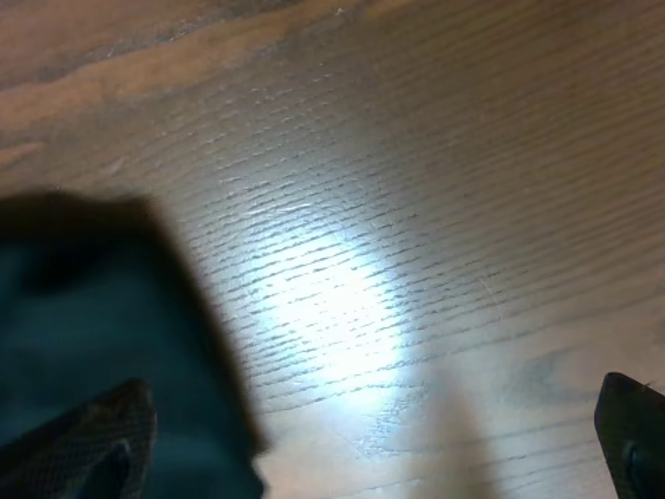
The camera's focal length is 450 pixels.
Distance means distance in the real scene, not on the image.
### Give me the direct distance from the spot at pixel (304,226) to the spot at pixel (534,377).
Straight line: 148 millimeters.

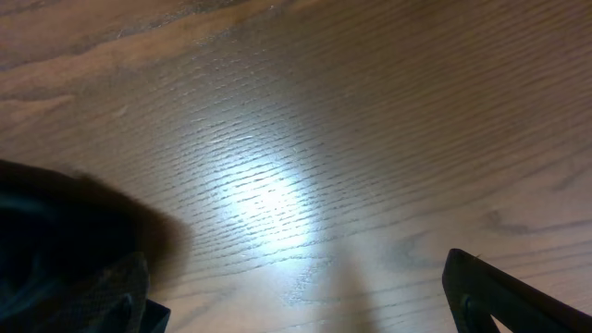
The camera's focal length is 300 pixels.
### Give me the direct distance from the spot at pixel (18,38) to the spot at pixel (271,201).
Straight line: 175 millimeters.

